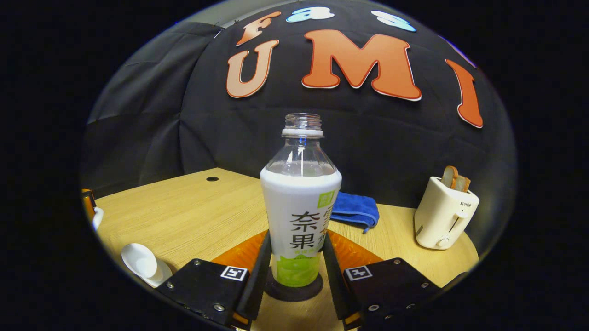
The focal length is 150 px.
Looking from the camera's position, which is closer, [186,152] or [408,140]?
[408,140]

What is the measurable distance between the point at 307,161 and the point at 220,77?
2.503ft

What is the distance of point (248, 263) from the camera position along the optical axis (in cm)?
7.9

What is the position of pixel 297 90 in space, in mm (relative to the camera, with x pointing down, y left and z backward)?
(-314, -7, -446)

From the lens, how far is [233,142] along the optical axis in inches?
24.23

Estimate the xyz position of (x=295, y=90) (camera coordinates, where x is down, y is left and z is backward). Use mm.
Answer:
(-315, 0, -448)

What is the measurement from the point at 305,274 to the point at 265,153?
513 mm

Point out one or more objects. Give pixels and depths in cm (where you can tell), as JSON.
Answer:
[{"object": "water bottle", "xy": [300, 216]}, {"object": "folded blue towel", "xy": [356, 208], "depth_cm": 34.7}, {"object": "white teacup", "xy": [142, 264]}, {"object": "cream toaster", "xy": [444, 216]}, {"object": "dark round coaster", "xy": [294, 290]}]

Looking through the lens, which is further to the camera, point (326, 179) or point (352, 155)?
point (352, 155)

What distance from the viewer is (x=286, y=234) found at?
9.8 cm

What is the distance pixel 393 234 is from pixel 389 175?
0.740 feet

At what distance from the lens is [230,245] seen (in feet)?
0.860

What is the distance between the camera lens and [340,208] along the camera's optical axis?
361mm

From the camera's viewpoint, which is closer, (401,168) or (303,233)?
(303,233)

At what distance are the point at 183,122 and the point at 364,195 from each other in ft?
3.173

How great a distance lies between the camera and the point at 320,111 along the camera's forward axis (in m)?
0.453

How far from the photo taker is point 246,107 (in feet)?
1.744

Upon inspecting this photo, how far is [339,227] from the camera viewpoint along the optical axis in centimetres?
32.7
